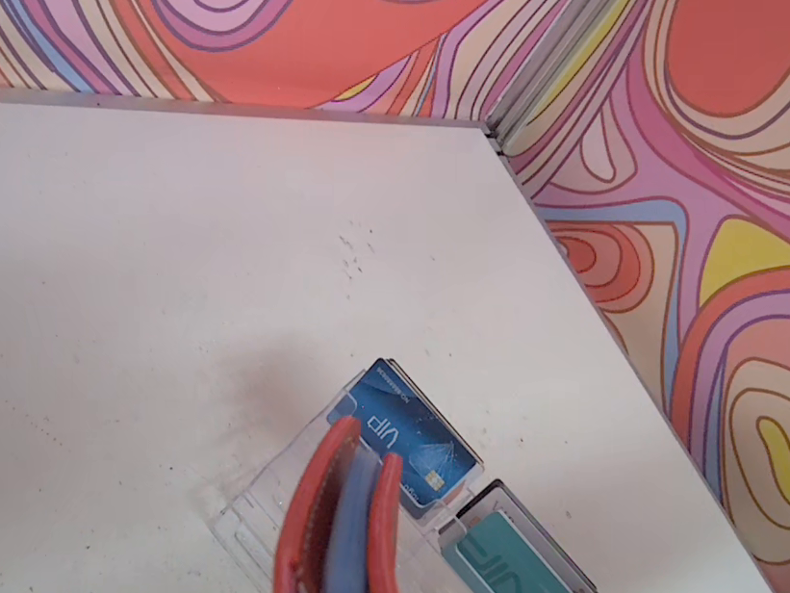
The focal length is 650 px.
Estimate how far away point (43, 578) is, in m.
0.364
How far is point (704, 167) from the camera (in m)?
0.697
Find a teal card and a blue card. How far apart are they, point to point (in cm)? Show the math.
Teal card: pixel (491, 556), depth ~ 38.6 cm
Blue card: pixel (401, 425), depth ~ 40.2 cm
Difference across the image ~ 8.9 cm
Depth difference = 40.2 - 38.6 = 1.6 cm
Distance = sqrt(difference across the image**2 + depth difference**2) = sqrt(8.9**2 + 1.6**2) = 9.0 cm
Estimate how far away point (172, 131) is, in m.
0.590
